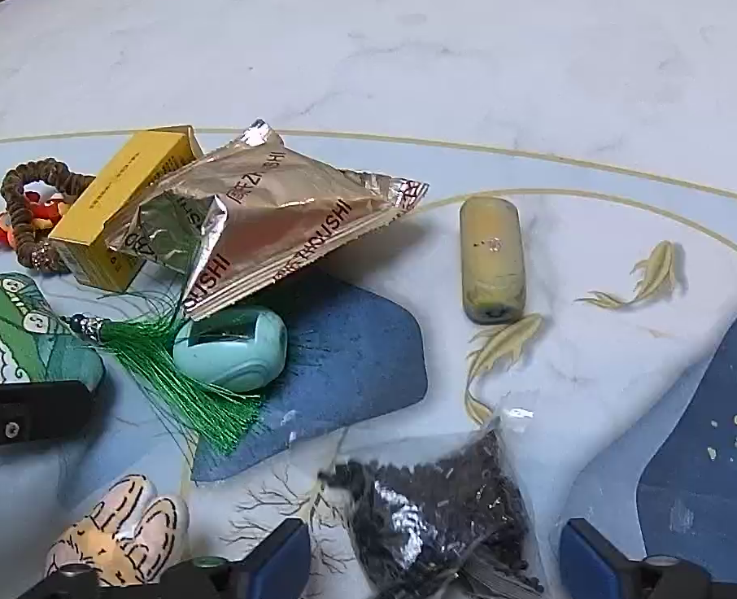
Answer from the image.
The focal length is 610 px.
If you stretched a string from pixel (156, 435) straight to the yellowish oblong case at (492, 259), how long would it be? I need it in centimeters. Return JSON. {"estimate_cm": 13.2}
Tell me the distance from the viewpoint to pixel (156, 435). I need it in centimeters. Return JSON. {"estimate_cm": 20.1}
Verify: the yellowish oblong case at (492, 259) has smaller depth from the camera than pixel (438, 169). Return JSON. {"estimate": true}
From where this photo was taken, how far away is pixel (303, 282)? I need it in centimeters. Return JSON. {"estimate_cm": 23.4}
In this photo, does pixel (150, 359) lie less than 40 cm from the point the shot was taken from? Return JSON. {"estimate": true}
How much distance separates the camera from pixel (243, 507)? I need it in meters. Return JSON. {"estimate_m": 0.181}
